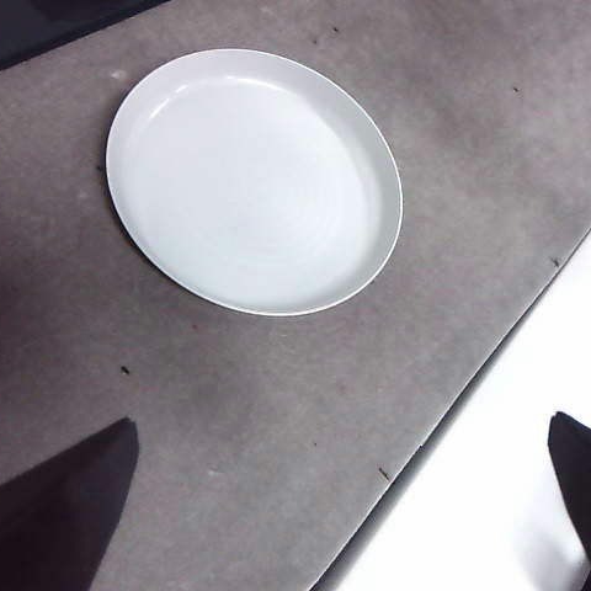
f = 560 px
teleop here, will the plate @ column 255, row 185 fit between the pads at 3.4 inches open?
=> no
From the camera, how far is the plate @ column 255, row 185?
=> 363 millimetres
